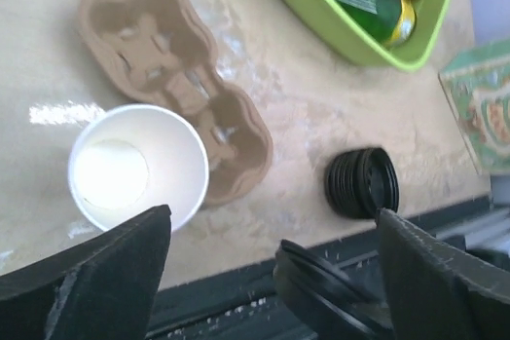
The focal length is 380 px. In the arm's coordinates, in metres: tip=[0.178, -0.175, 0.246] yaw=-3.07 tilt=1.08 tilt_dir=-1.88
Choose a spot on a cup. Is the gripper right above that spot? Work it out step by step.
Cup: at (137, 167)
Going straight down, the gripper lands at: (129, 207)
Offset right in the picture: about 0.006 m
Offset up in the picture: about 0.037 m
Picture right, in the arm's axes = (cos(yaw), sin(yaw)) = (cos(-3.07), sin(-3.07)) = (-0.997, -0.072)
Picture up, in the arm's axes = (-sin(yaw), cos(yaw)) = (0.072, -0.997)
Move = offset right * picture right + offset up * picture up = 0.006 * (-0.997, -0.072) + 0.037 * (0.072, -0.997) = (-0.003, -0.037) m
New position = tip + move = (0.178, -0.175) + (-0.003, -0.037) = (0.175, -0.212) m
Length of the move = sqrt((-0.003)^2 + (-0.037)^2) = 0.037 m
Lined up (within 0.02 m)? 0.037 >= 0.02, so no
